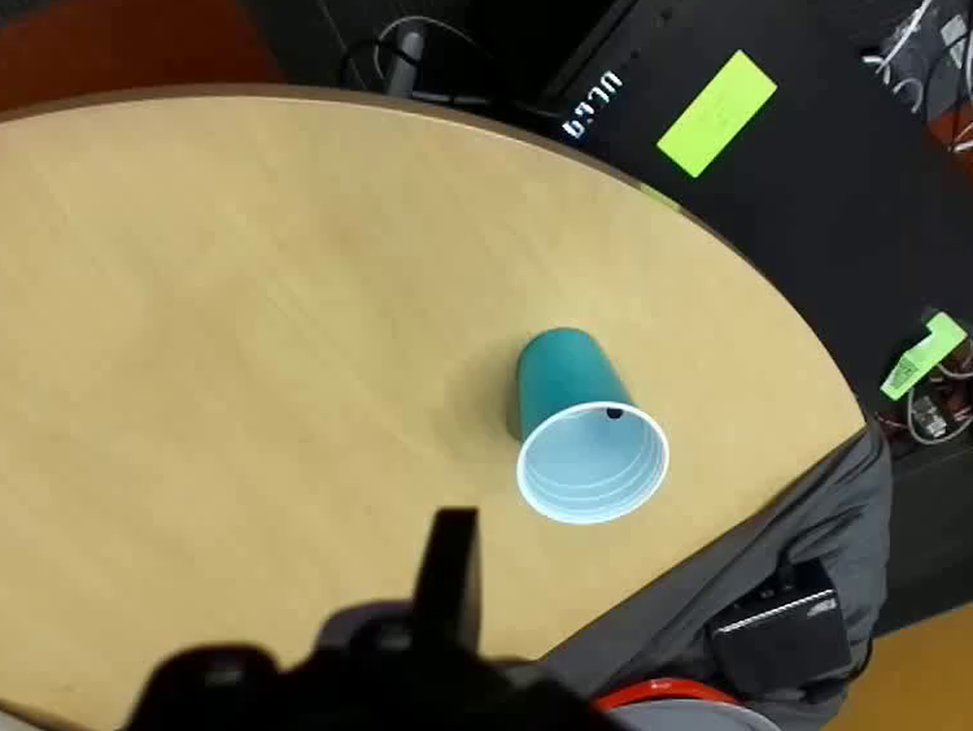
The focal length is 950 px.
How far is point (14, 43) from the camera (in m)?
1.13
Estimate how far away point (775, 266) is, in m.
0.94
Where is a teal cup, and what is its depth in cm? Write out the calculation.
Position in the image: (596, 447)
Endpoints: (592, 524), (594, 341)
Apparent size = sqrt((594 - 592)^2 + (524 - 341)^2) = 183 px
True size: about 12.8 cm
Depth = focal length * true size / apparent size = 950 * 12.8 / 183 = 66.4 cm
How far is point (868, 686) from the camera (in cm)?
205.6
